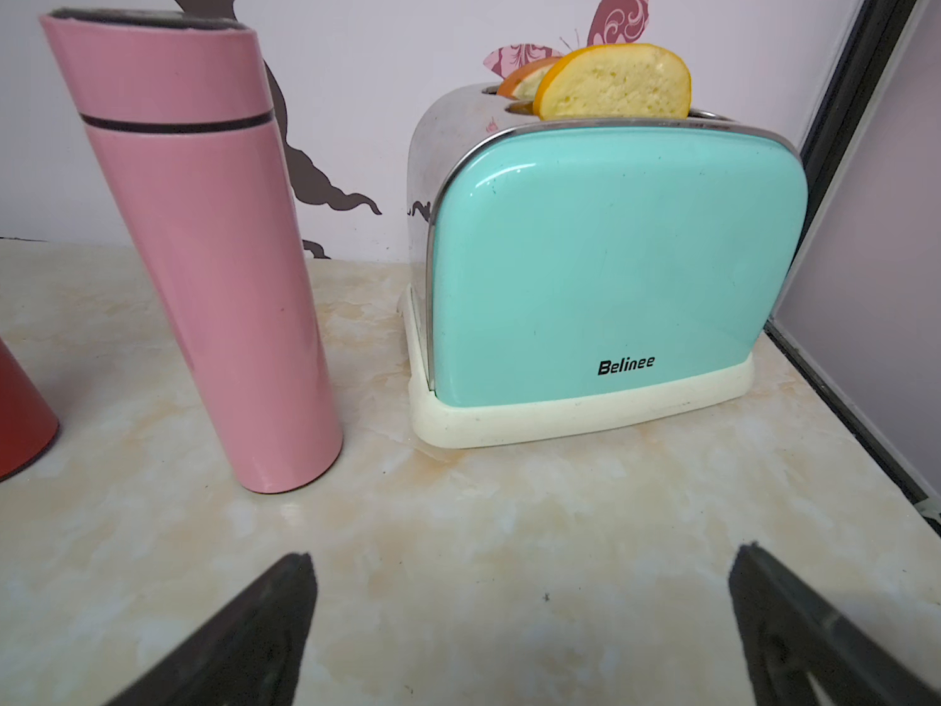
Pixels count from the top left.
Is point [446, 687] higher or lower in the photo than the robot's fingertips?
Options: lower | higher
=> lower
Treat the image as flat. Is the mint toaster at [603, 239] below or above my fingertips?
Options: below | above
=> above
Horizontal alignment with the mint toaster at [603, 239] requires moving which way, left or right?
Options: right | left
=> right
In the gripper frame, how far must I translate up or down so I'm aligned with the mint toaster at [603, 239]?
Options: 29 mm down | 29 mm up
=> 29 mm up
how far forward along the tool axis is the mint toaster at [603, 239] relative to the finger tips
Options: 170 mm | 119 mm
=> 170 mm
